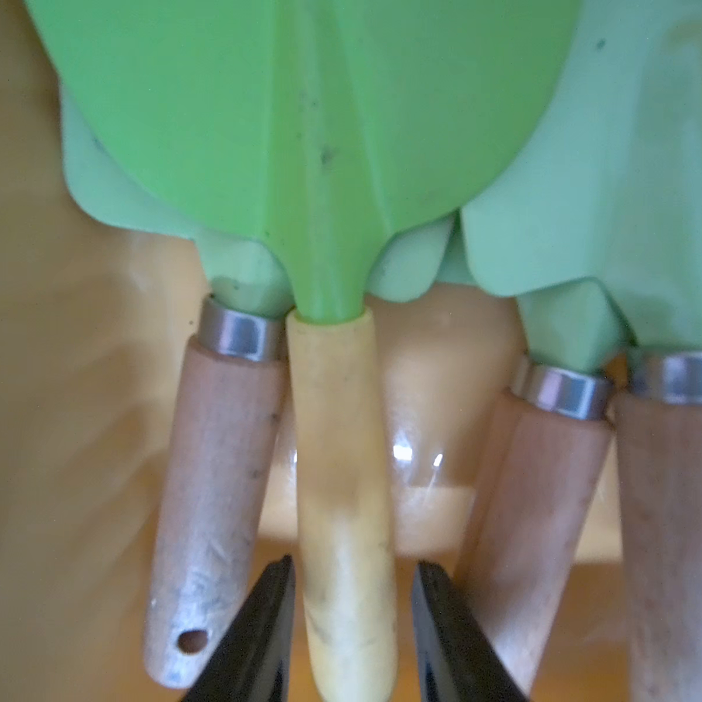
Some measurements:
The z-distance from the camera to the green shovel is 7.5 centimeters.
For the TCP to aim directly at the green shovel, the required in-plane correction is 0.3 centimeters left and 4.3 centimeters up.
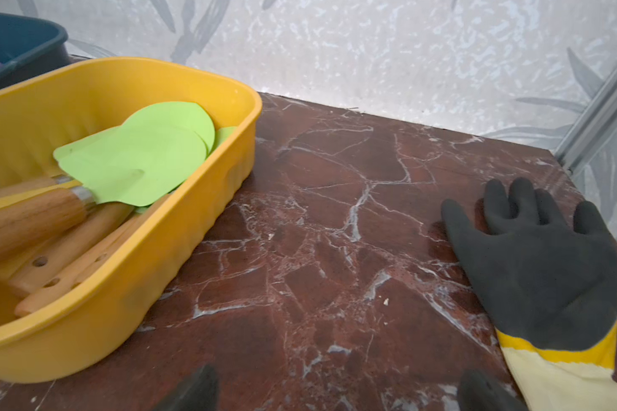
The z-distance from the camera to the yellow box at x=185, y=244 is 18.6 centimeters.
For the TCP to aim directly at the green shovels at x=146, y=156, the required in-plane correction is 16.0 centimeters left and 2.4 centimeters up.
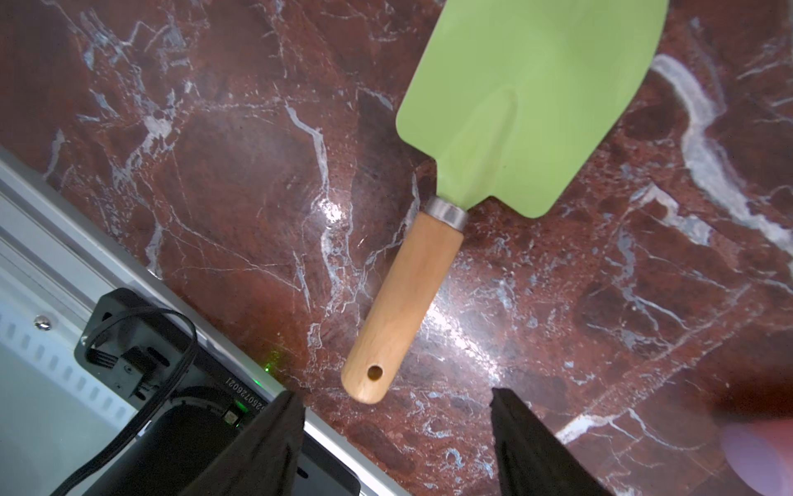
The z-distance from the camera to the green shovel at x=514, y=107 is 10.8 centimeters.
For the TCP to aim directly at the green shovel at x=514, y=107, the required in-plane correction is 4.6 centimeters right and 8.5 centimeters up.
